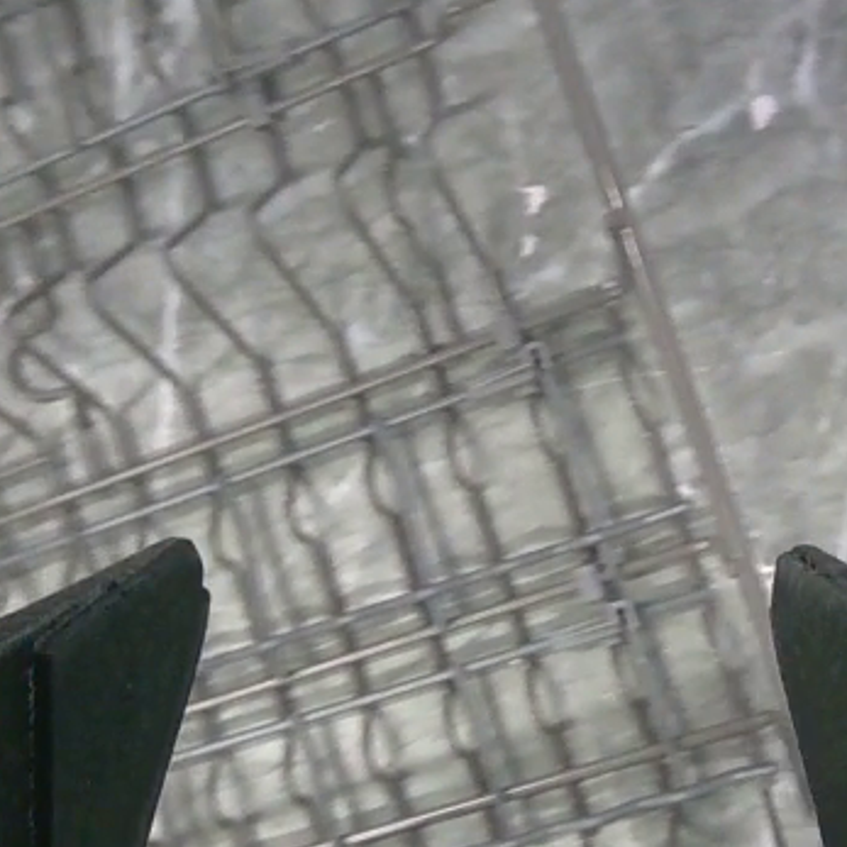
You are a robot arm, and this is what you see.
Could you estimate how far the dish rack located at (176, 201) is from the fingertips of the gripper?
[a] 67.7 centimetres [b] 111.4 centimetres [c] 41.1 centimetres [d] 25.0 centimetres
[d]
